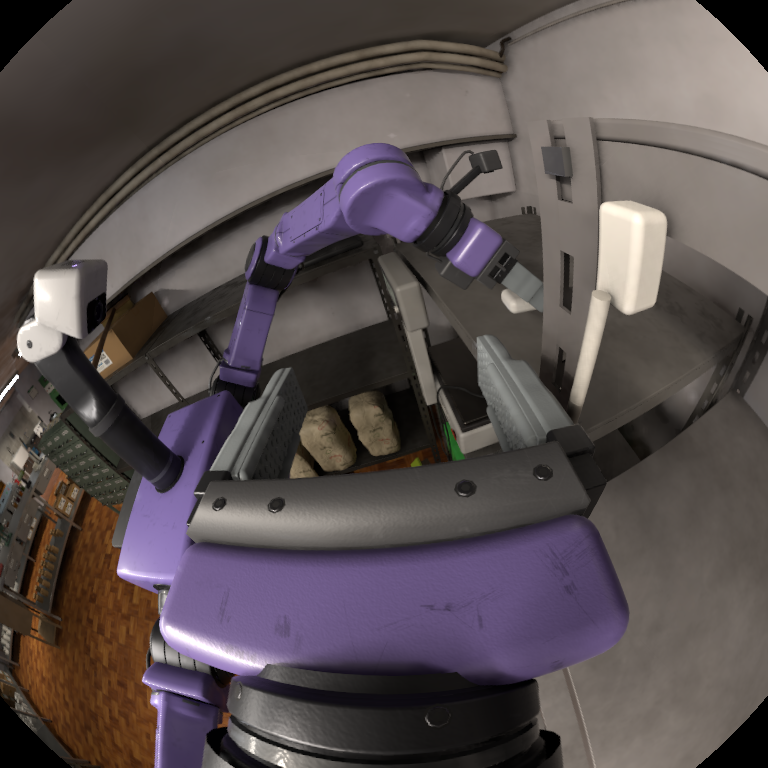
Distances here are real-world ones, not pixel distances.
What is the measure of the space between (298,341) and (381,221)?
4.688 feet

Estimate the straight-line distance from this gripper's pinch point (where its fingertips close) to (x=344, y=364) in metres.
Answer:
1.236

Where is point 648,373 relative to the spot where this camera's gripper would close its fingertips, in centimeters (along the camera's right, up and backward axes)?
(32.2, 0.8, -11.0)

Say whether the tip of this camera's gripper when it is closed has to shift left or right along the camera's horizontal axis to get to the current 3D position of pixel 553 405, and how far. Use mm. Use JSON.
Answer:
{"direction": "right", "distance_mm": 54}

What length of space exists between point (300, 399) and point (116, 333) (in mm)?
1329

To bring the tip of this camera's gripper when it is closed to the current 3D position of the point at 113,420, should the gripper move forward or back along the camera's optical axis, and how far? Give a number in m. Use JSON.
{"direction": "forward", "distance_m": 0.100}

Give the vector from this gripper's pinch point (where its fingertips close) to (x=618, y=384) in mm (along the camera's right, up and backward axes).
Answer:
(270, -5, -118)

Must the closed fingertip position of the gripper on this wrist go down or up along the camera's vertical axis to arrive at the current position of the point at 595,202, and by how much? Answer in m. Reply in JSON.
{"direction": "up", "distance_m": 0.056}

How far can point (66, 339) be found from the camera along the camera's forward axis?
187 millimetres

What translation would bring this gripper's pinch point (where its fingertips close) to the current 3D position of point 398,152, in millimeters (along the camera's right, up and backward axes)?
(12, 203, -57)

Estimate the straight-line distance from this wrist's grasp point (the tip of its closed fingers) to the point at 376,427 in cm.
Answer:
127.7

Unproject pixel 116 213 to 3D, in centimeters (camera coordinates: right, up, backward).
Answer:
(-105.4, 67.2, -69.4)

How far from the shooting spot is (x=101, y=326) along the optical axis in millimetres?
1224

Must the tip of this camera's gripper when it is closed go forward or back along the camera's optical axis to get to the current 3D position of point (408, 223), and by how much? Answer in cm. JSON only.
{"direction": "forward", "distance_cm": 8.8}

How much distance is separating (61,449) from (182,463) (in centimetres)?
240.0

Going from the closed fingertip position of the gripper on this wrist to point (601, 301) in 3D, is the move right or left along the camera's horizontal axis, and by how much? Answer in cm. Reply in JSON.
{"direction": "right", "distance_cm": 5.7}

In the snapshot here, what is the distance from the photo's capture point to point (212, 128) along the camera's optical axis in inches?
23.41

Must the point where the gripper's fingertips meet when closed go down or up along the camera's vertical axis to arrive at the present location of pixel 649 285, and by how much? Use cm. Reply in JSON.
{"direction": "up", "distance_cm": 2.2}

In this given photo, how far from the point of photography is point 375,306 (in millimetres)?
1537

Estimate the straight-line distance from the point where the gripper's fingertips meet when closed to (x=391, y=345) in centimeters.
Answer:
123.6
